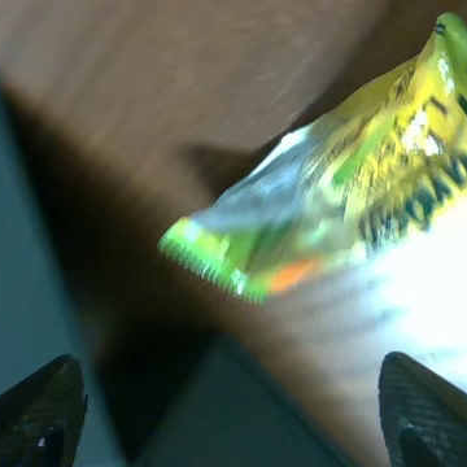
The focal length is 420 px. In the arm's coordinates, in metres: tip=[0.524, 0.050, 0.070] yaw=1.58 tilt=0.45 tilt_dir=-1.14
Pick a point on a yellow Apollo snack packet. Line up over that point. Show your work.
Yellow Apollo snack packet: at (439, 147)
Going straight down, the gripper lands at: (289, 262)
Error right in the picture ≈ 0.031 m
Error up in the picture ≈ 0.045 m
Picture right, in the arm's axes = (cos(yaw), sin(yaw)) = (cos(1.58), sin(1.58)) = (-0.009, 1.000)
Picture up, in the arm's axes = (-sin(yaw), cos(yaw)) = (-1.000, -0.009)
Move = error right × picture right + error up × picture up = 0.031 × (-0.009, 1.000) + 0.045 × (-1.000, -0.009) = (-0.045, 0.031) m
Target = tip + move = (0.524, 0.050) + (-0.045, 0.031) = (0.479, 0.081) m
Length of the move = √((-0.045)² + 0.031²) = 0.055 m
Lined up before moving (within 0.02 m)? 0.055 ≥ 0.02, so no
